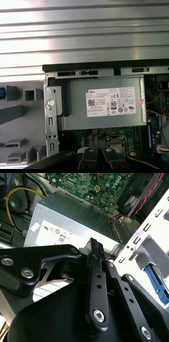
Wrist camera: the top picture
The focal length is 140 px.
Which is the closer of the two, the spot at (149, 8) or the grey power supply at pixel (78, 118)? The grey power supply at pixel (78, 118)
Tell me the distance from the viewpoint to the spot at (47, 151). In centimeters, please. About 19.9 centimeters
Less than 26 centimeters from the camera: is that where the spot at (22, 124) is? No
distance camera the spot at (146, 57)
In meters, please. About 0.375 meters
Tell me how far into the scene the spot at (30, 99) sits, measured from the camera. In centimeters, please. About 35.1 centimeters
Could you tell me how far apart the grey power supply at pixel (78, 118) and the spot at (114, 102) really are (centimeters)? About 6.0 centimeters
